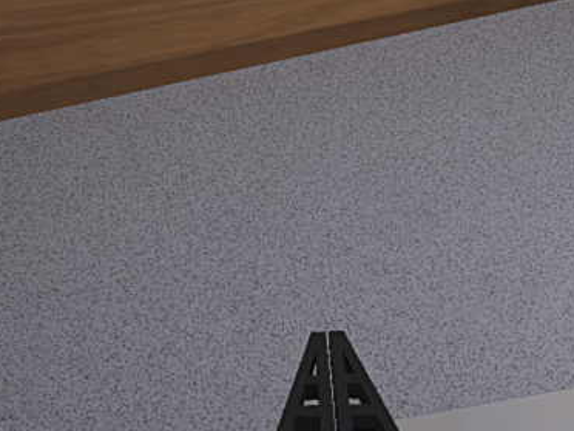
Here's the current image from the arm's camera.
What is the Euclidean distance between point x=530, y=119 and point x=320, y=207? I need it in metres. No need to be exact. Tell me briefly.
About 0.26 metres, straight-line.
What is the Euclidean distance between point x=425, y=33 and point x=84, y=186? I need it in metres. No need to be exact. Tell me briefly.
About 0.41 metres, straight-line.
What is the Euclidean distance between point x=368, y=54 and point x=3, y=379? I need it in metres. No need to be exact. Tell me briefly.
About 0.44 metres, straight-line.
